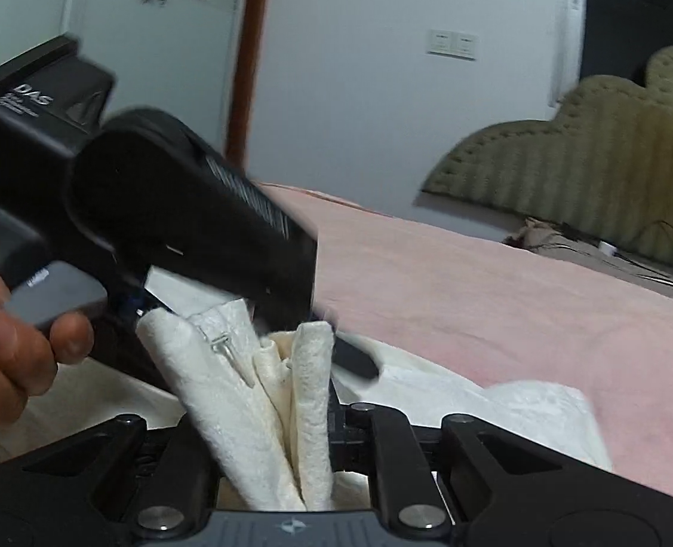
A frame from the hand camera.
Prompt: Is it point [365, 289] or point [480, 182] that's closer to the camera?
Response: point [365, 289]

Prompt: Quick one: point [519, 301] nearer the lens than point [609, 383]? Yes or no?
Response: No

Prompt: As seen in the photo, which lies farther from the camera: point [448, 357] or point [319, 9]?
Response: point [319, 9]

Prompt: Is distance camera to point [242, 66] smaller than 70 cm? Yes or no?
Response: No

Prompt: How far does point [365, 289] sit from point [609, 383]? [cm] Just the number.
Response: 26.4

